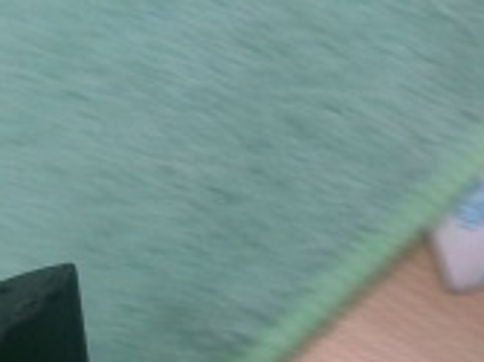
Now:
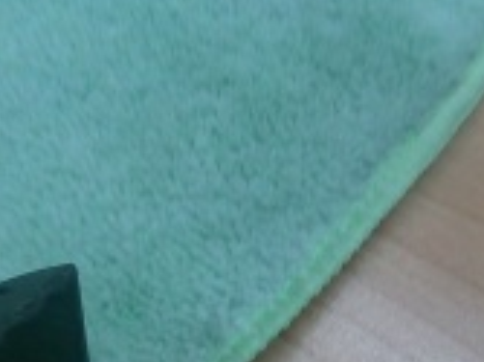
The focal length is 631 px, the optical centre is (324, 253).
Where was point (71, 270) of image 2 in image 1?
on the gripper
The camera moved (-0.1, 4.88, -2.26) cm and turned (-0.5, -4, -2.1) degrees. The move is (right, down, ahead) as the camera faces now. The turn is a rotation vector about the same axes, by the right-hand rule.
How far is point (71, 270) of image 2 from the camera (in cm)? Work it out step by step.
Match in image 1: it moves with the camera, so can't triangulate
Depth by eye ≈ 8.3 cm
